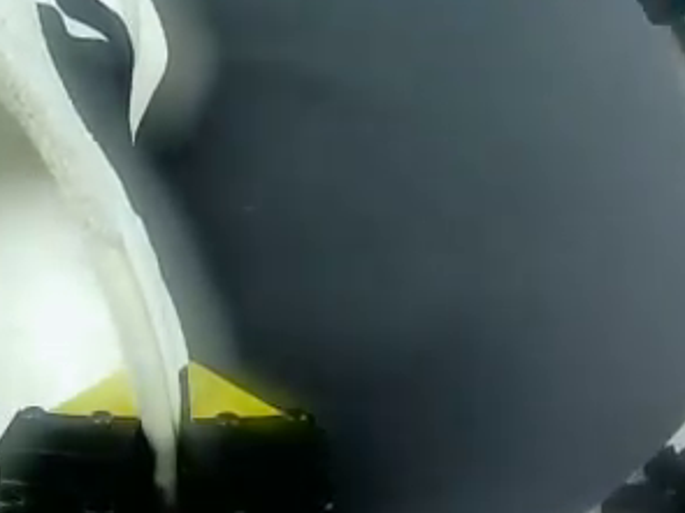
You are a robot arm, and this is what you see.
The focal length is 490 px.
### Find the real distance, not the image one, between the spot at pixel (305, 258) and the spot at pixel (361, 217). Measure in centimeters.
3.6 centimetres

### Which is nearest the camera out of the spot at pixel (549, 233) and the spot at pixel (544, 10)?
The spot at pixel (549, 233)

### Is the spot at pixel (361, 217) more than 43 centimetres from where the picture was taken?
No

### How far off is the spot at pixel (495, 24) from whoever took this picture in centimeters?
32.0 centimetres

### How far away from the viewer does the spot at pixel (590, 251) sit in centimeters?
30.0 centimetres

### So how far away from us is the spot at pixel (512, 131) in this picture in centimeters?
29.5 centimetres

### Taking depth into account, what's the distance between the spot at pixel (495, 24) and the spot at pixel (549, 233) in centimeters?
15.2 centimetres

